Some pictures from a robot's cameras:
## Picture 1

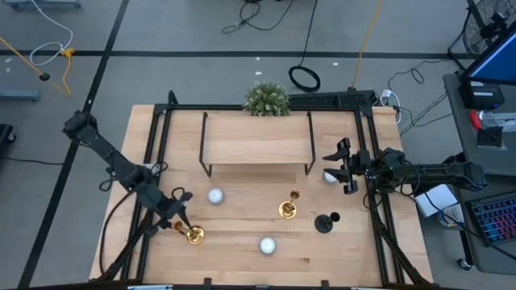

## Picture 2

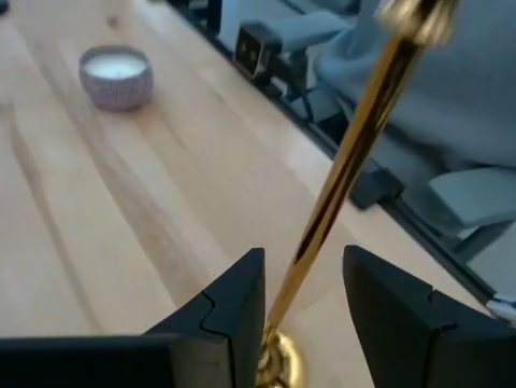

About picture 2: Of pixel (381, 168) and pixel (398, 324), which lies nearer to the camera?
pixel (398, 324)
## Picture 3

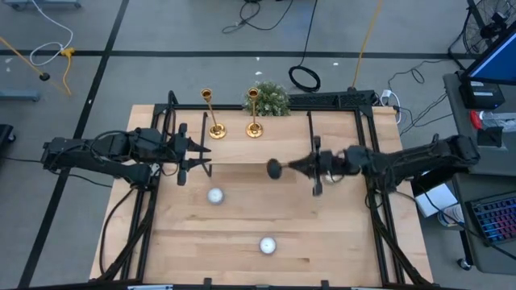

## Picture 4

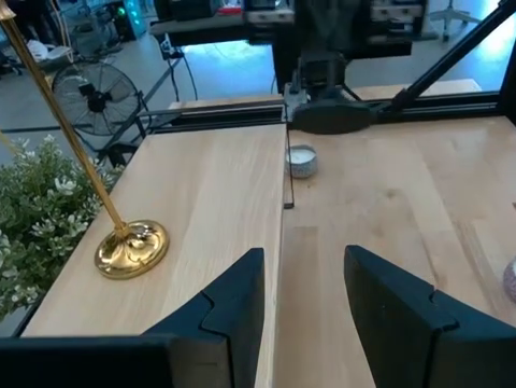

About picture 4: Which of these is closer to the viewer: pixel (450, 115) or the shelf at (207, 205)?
the shelf at (207, 205)
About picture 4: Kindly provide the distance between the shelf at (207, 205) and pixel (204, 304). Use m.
0.290 m
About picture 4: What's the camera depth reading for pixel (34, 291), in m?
0.313 m
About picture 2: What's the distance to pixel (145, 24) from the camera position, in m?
0.440 m
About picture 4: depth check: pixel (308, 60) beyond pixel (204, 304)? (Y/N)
Y
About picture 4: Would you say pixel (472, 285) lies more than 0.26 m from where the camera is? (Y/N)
Y
